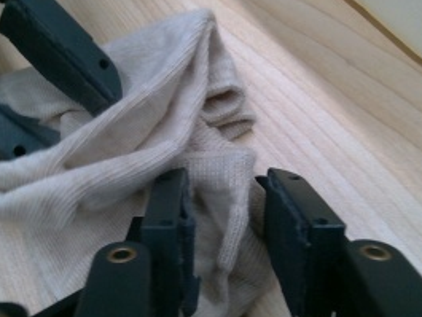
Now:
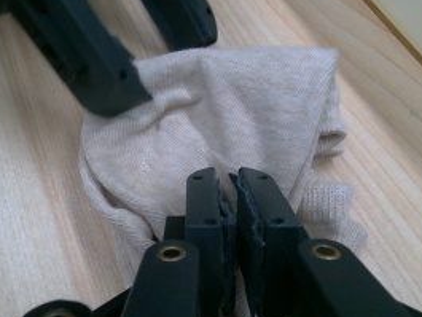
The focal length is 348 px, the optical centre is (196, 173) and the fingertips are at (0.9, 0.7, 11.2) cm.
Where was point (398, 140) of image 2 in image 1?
[334, 94]
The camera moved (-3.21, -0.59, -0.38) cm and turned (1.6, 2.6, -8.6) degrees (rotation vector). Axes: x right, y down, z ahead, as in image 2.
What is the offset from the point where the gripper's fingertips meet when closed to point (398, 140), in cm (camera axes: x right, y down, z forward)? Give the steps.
Match in image 1: (334, 94)
Lens distortion: small
Without the rotation = (334, 94) rotated by (-1.6, -2.6, 8.6) degrees = (325, 125)
Shift in x = 325 − 398 = -73 px
Pixels from centre = 325 − 196 = 129 px
Depth = (focal length × move right − pixels from centre × move ahead) ÷ shift = (348 × (-3.21) − 129 × (-0.38)) ÷ (-73) = (-1117.08 − (-49.02)) ÷ (-73) = -1068.06 ÷ (-73) = 14.6 cm
Right of the camera = (x − centre x) × depth ÷ focal length = (398 − 196) × 14.6 ÷ 348 = 8.5 cm
Down from the camera = (y − centre y) × depth ÷ focal length = (140 − 173) × 14.6 ÷ 348 = -1.4 cm
From the fingertips = (right, down, depth) − fingertips = (8.5, -1.4, 14.6) − (0.9, 0.7, 11.2) = (7.6, -2.1, 3.4) cm
Would the fingertips close on that exact spot? no
